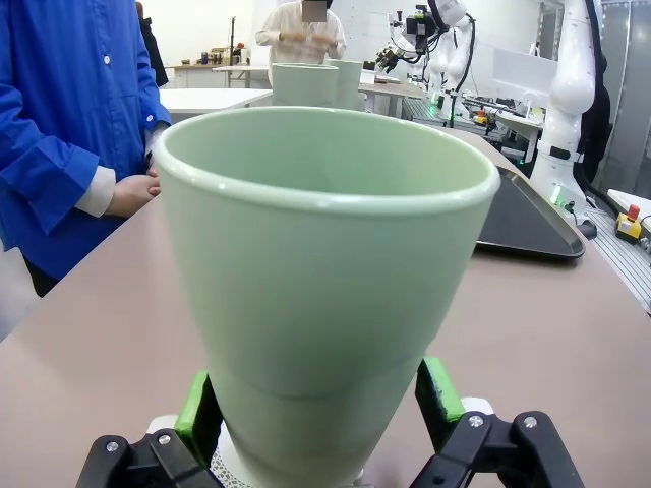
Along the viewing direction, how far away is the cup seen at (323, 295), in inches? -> ~2.4 in.
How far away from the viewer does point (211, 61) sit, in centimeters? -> ~385.6 cm.
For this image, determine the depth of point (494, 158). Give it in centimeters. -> ~75.2 cm.
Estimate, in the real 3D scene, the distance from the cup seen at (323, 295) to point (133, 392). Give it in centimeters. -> ~18.5 cm.
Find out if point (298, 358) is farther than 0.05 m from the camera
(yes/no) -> Yes.
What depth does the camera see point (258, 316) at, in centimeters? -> ~6.6 cm.
